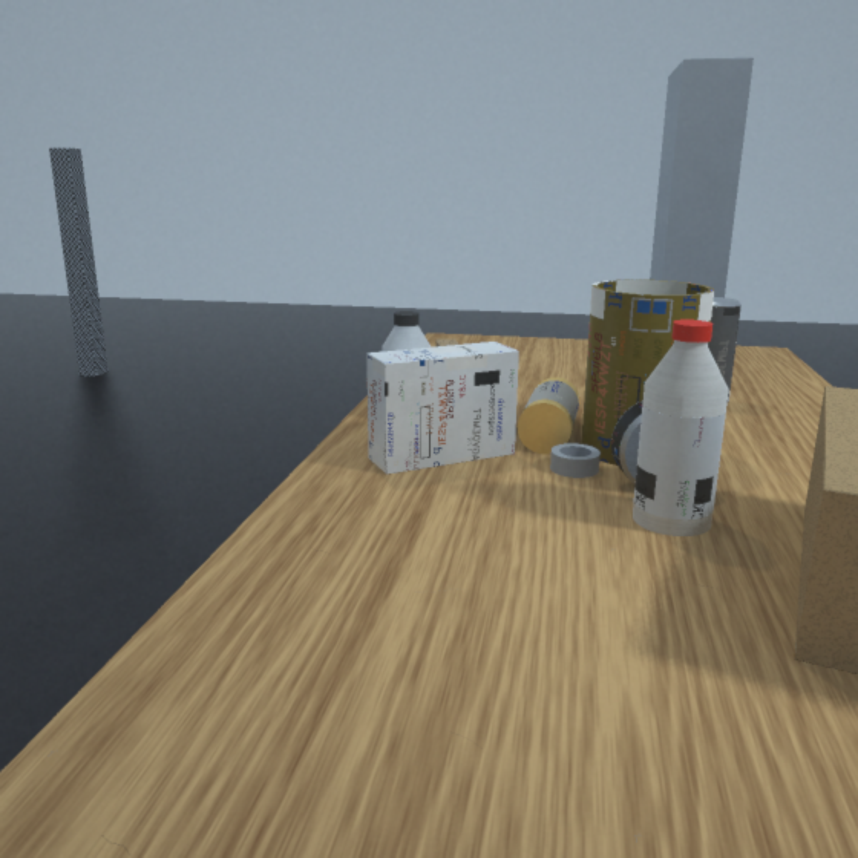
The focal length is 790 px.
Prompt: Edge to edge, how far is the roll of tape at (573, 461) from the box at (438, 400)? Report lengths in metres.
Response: 0.05 metres.

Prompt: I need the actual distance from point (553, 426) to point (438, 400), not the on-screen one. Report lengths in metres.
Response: 0.13 metres.

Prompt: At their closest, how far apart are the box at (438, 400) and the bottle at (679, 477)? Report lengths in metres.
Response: 0.17 metres.

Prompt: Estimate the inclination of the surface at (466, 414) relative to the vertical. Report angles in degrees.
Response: 0 deg.

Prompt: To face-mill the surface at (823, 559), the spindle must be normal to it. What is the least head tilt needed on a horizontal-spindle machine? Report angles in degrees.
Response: 0 deg.

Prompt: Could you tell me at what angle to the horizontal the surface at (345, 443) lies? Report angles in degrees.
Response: 0 deg.

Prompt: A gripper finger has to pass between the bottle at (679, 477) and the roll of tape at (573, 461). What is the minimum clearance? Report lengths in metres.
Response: 0.08 metres.

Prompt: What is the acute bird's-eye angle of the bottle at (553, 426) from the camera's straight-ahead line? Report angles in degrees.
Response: 15 deg.

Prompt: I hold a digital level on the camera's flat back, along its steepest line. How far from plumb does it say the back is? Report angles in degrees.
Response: 18 deg.

